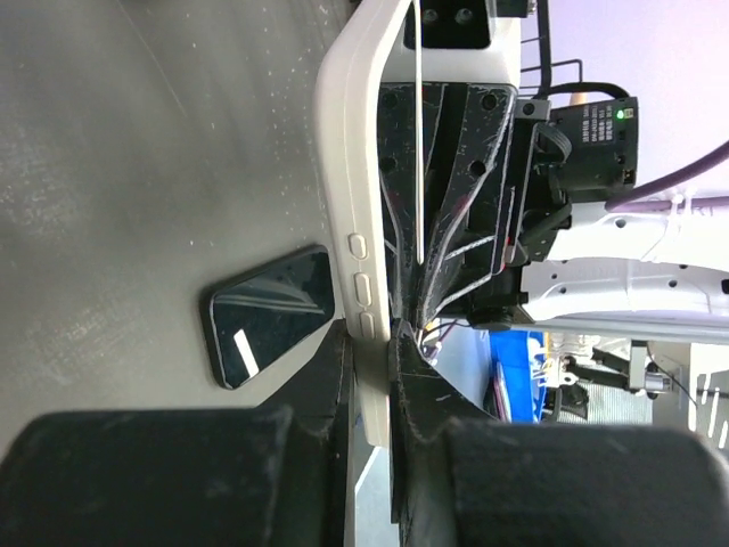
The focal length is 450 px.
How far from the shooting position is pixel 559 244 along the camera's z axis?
0.360m

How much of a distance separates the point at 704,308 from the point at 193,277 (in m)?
0.442

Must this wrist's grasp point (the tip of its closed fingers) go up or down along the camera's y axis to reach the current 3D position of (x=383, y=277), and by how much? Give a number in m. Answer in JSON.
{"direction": "up", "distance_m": 0.018}

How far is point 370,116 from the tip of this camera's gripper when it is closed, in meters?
0.078

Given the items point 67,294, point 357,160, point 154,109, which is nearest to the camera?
point 357,160

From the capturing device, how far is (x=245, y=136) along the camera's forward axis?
315 mm

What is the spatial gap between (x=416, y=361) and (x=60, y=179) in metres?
0.198

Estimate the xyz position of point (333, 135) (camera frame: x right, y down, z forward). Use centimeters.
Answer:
(-0.8, -2.9, 9.2)

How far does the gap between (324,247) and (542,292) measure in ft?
0.838

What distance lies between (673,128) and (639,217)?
42.1 cm

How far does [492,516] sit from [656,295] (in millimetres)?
484

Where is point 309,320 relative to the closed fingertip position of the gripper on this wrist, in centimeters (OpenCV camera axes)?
(-5.3, 2.0, 23.0)

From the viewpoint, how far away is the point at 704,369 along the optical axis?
0.917 meters

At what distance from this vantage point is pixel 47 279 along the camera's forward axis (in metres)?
0.203

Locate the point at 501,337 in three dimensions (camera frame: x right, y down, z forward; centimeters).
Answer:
(29.0, 14.0, 98.0)

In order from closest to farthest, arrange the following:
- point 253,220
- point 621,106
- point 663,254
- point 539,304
point 621,106
point 253,220
point 663,254
point 539,304

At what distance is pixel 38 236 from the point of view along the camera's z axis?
0.655ft

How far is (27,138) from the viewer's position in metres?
0.195

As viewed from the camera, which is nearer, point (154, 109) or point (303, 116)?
point (154, 109)

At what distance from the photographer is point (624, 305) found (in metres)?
0.459

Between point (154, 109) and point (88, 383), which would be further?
point (154, 109)

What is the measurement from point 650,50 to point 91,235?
72.1cm

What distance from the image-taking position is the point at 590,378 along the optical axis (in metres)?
1.455

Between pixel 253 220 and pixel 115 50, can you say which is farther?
pixel 253 220

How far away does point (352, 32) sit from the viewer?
0.094 meters

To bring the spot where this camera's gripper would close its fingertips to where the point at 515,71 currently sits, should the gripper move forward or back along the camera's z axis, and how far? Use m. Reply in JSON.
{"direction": "forward", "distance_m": 0.046}

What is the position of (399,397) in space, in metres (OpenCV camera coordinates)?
(0.006, 0.023, 0.085)
